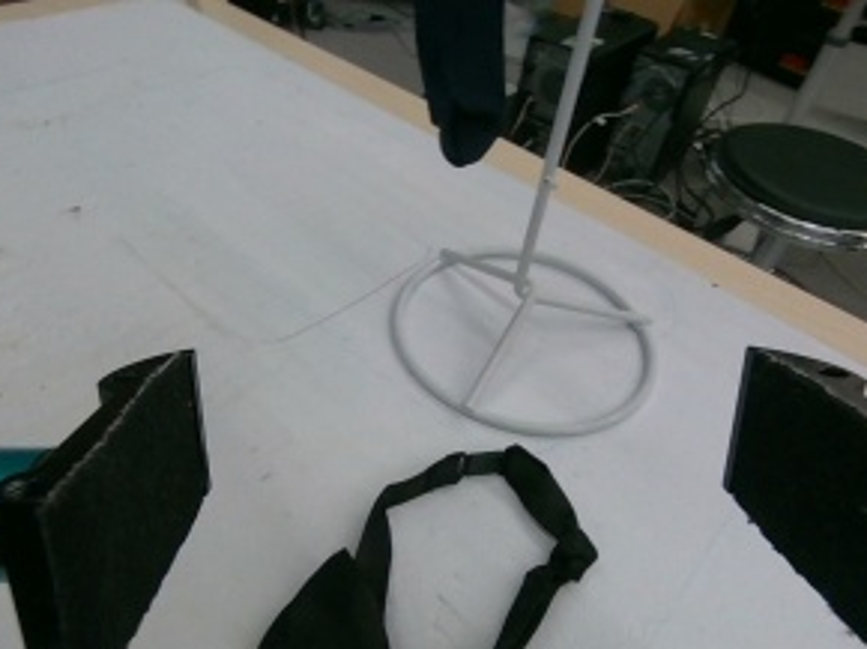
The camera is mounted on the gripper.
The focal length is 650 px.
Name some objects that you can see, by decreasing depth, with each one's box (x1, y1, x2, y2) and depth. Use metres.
1. black computer case: [508, 9, 658, 173]; 1.561 m
2. black computer case: [601, 30, 738, 182]; 1.545 m
3. white wire stand: [392, 0, 655, 437]; 0.367 m

